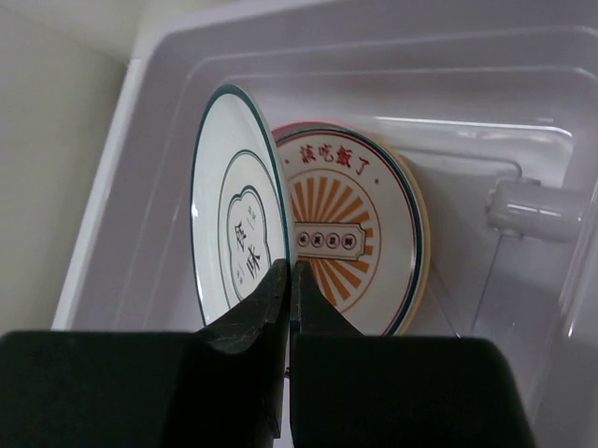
Prompt: How much distance separates the camera from point (282, 285) in cm?
Response: 11.1 cm

Prompt: Can you tell how far point (557, 246) is from the camera in cm?
Response: 20.6 cm

Prompt: If I'm looking through this camera, how far away is point (552, 335) in cm?
Response: 20.4 cm

Prompt: What's the depth to point (102, 247) in cm?
Response: 36.2 cm

Prompt: Compare the depth of point (546, 347) and point (300, 78); which is closer to the camera?
Response: point (546, 347)

Prompt: What's the distance from my viewpoint to point (174, 391) in cm?
Response: 3.1 cm

Prompt: Please estimate how far point (546, 347) lies from point (102, 247). Use cm.
Response: 37.6 cm

Prompt: Tell me how far it is between point (174, 391) and point (552, 335). Use cm.
Response: 23.4 cm

